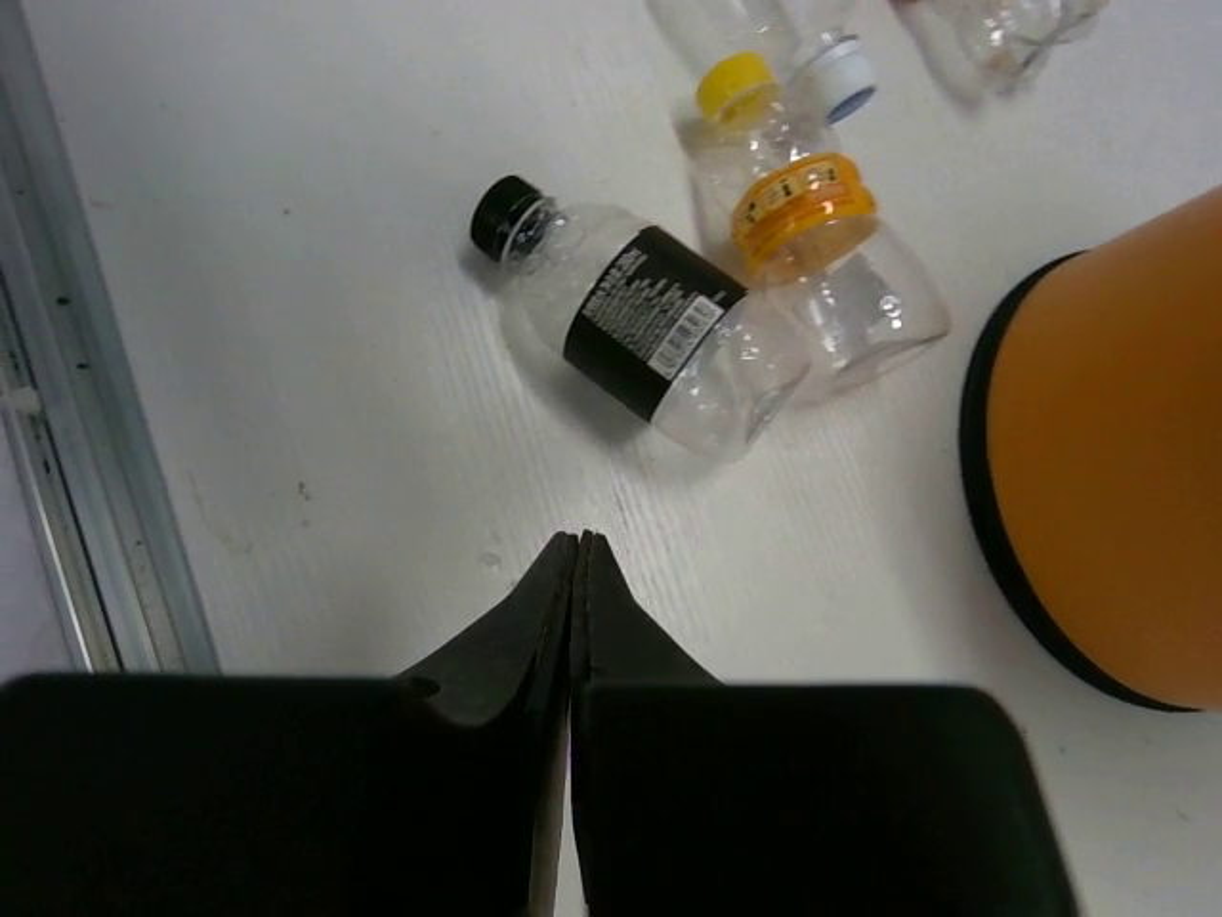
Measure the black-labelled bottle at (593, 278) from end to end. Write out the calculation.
True span ≈ 13.4 cm
Endpoints: (484, 199), (775, 412)
Apparent span = √((775 - 484)² + (412 - 199)²) = 361 px
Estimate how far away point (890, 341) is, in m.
0.29
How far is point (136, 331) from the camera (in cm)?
26.9
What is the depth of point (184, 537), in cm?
26.1
